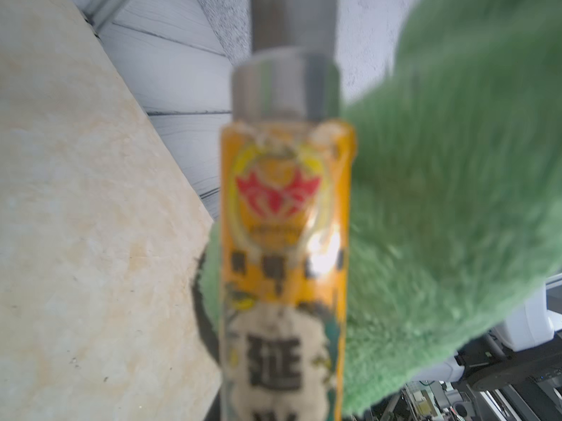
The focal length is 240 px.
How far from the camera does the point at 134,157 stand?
42.4 centimetres

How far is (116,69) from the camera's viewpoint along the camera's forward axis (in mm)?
495

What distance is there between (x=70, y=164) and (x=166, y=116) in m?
0.307

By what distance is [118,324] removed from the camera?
10.50 inches

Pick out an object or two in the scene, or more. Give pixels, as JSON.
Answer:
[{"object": "labelled sickle", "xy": [284, 256]}]

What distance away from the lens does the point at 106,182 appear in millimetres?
343

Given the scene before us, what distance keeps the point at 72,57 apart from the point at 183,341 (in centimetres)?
47.4

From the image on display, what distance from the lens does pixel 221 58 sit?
53.6cm

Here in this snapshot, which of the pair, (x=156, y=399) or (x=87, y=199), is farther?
(x=87, y=199)

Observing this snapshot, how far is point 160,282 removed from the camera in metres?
0.351

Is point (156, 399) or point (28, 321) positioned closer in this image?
point (28, 321)

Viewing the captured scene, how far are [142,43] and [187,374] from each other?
2.028 feet

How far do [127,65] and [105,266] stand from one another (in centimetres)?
46.4

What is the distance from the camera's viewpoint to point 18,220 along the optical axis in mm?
225

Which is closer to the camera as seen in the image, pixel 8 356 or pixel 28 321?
pixel 8 356

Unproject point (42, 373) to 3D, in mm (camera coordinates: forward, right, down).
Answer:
(191, -208, 133)

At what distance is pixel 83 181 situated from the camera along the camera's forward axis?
311 millimetres

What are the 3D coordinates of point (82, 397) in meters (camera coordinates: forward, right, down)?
(0.208, -0.189, 0.165)
